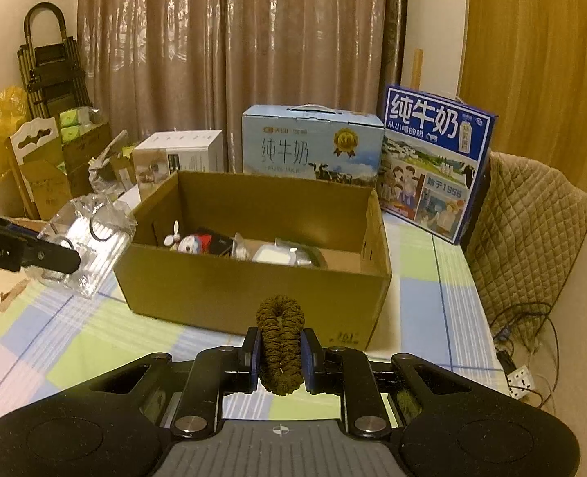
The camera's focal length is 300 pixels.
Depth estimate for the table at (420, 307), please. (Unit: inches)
approx. 16.9 inches
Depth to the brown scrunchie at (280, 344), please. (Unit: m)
approx. 0.125 meters
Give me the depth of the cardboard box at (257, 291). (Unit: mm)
approx. 320 millimeters
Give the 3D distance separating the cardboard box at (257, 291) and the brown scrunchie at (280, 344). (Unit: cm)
approx. 19.8 centimeters
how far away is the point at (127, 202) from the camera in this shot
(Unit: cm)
approx. 64.9 centimeters
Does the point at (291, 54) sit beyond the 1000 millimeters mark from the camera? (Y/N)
Y
